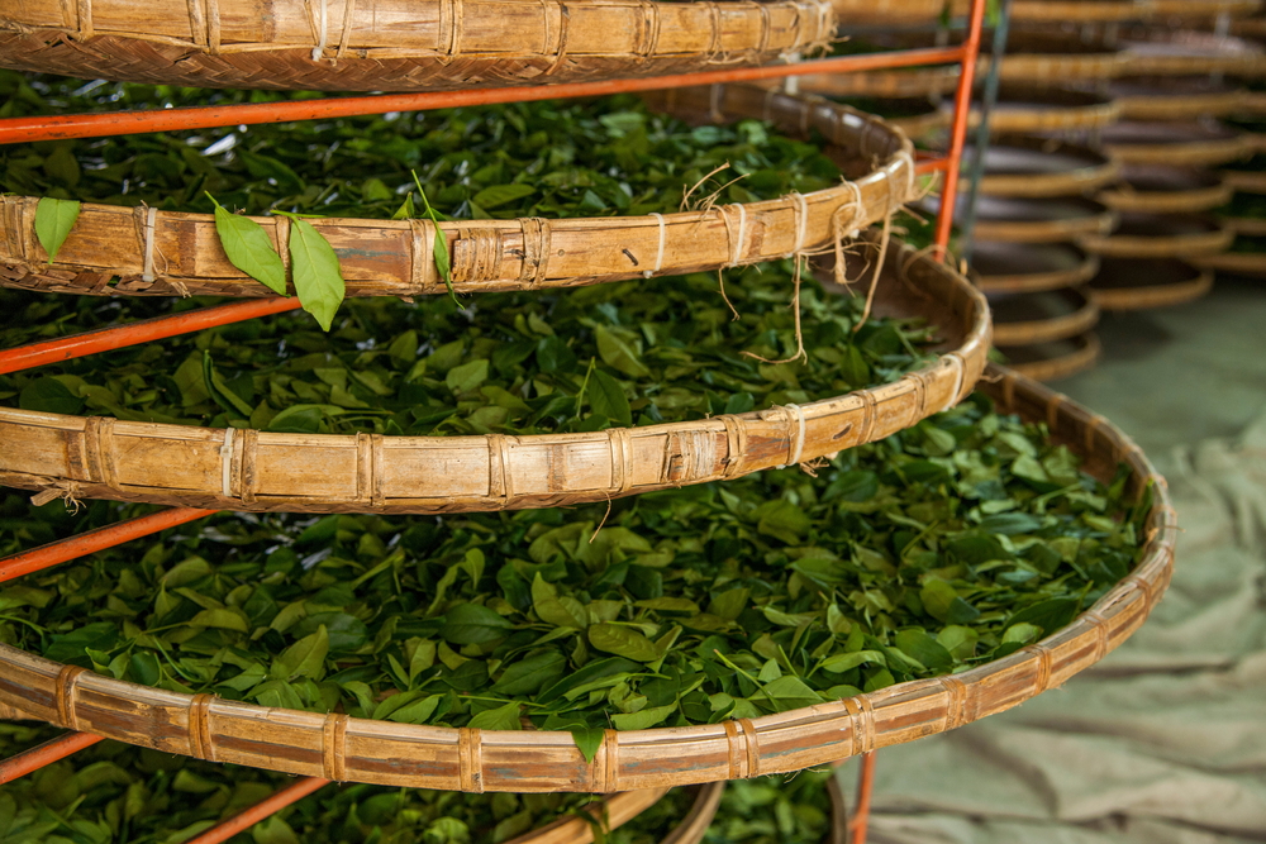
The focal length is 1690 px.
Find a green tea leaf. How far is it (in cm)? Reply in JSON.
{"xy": [315, 272], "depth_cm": 109.7}
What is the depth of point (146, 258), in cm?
109.4
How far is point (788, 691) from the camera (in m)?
1.174
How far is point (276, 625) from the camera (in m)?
1.207
